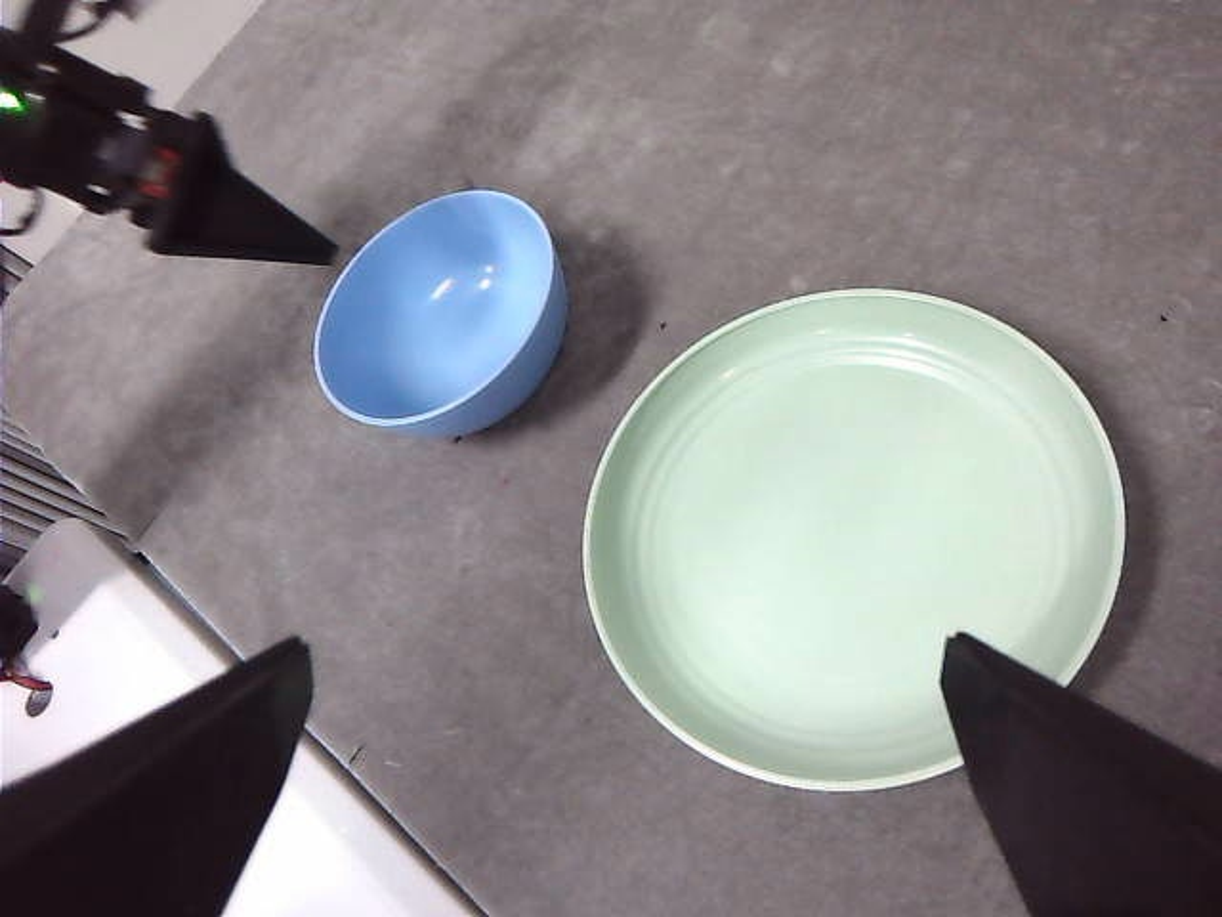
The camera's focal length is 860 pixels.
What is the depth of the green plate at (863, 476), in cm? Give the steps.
Physical span ~ 19.4 cm
Edge pixels: (640, 698), (1063, 371)
Span in the image = sqrt((1063 - 640)**2 + (698 - 371)**2) = 535 px
Depth = focal length * physical span / span in the image = 860 * 19.4 / 535 = 31.2 cm
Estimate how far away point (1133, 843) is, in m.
0.083
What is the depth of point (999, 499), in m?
0.322
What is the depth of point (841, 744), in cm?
30.2
